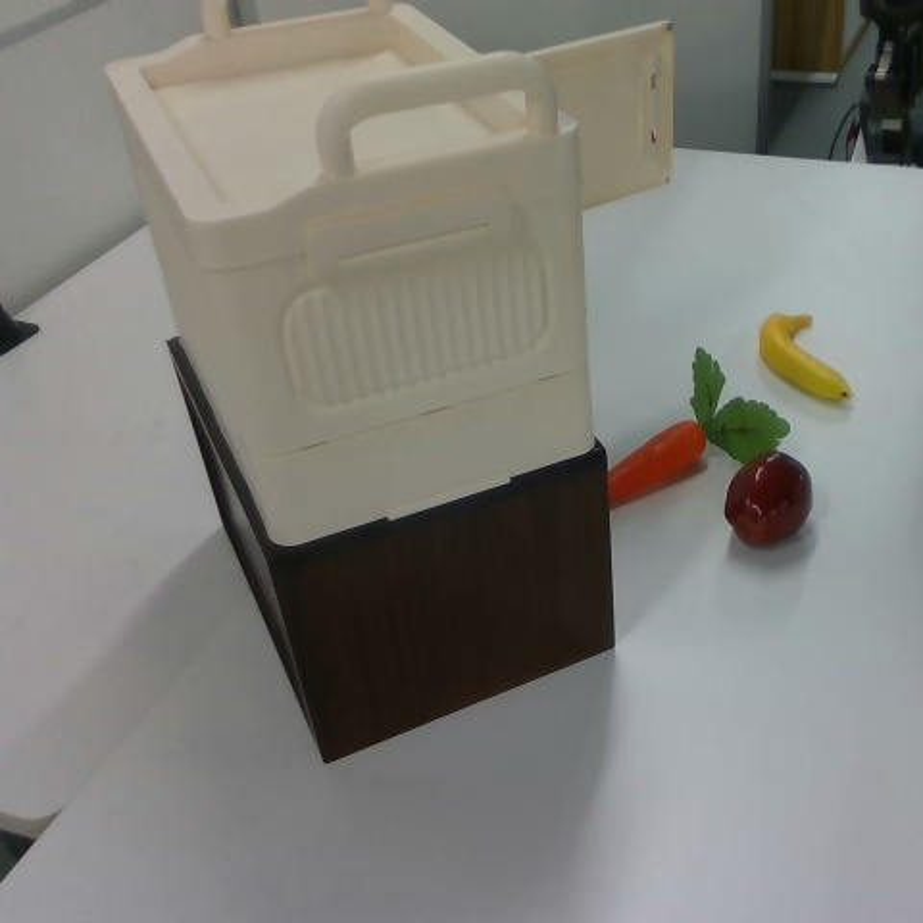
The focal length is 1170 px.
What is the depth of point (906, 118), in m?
1.101
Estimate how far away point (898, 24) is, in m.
1.022
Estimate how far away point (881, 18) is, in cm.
102.6
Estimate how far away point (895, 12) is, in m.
1.017
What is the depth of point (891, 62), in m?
1.038
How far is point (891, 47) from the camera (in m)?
1.035
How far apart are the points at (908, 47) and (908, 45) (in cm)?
0.2
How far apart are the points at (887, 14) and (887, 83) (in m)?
0.058
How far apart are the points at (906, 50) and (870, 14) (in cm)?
4.8
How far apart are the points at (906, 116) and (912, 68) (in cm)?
5.2
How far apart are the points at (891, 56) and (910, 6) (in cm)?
4.4
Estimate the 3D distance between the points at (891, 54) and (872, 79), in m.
0.028
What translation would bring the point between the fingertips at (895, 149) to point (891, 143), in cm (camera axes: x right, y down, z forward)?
-0.7, -0.1, -1.5
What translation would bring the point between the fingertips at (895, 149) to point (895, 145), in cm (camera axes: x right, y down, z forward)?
-0.4, 0.1, -1.8
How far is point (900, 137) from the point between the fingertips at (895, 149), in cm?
1.9
